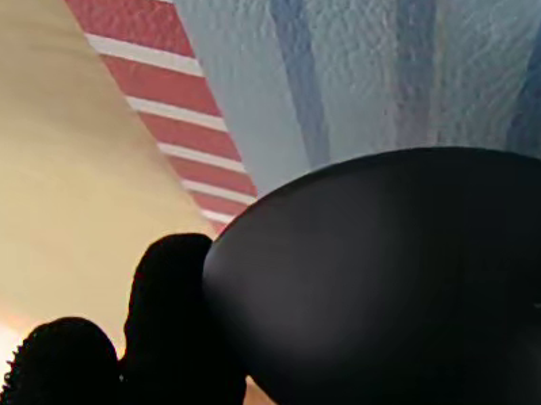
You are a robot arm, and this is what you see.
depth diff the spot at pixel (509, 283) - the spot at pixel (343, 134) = -0.048m
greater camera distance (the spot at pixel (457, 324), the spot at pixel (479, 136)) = The spot at pixel (479, 136)
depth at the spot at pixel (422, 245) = 0.095m
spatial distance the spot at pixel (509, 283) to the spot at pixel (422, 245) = 0.012m
